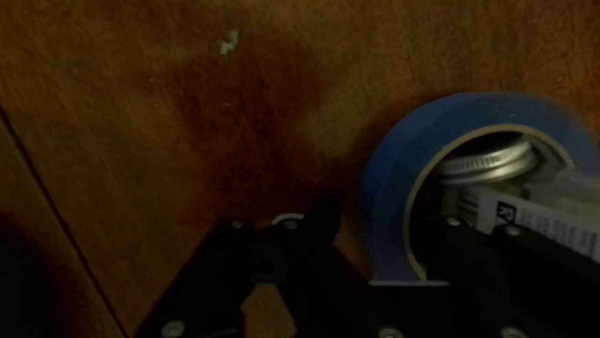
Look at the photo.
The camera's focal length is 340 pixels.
Q1. Distance between pixel (520, 137) and pixel (191, 226) please
I need it in centimeters. Use a full sentence.
A1. Pixel (191, 226) lies at a distance from pixel (520, 137) of about 14.5cm.

Q2. need distance the silver metal lid located at (487, 161) to pixel (534, 85)
I need it in centimeters. Use a full sentence.
A2. The distance from the silver metal lid located at (487, 161) to pixel (534, 85) is 6.1cm.

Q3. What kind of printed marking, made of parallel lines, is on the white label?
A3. a barcode

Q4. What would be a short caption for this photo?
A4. Blue tape roll on a wooden surface

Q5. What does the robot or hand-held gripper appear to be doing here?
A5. reaching toward items on a wooden surface

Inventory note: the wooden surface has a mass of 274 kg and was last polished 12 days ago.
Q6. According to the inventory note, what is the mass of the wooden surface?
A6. 274 kg

